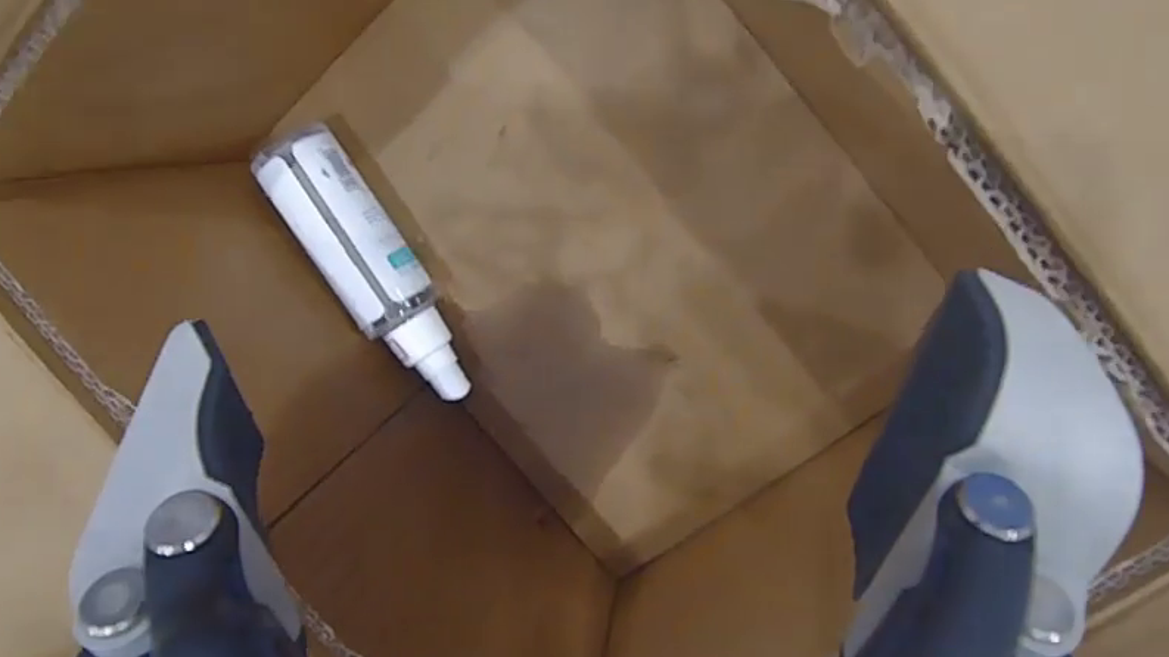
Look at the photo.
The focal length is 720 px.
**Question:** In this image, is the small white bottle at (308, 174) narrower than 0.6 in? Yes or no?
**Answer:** no

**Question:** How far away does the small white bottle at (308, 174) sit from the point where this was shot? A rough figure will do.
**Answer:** Roughly 31 cm from the viewpoint.

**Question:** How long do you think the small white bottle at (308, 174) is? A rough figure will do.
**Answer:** It's 14 cm long.

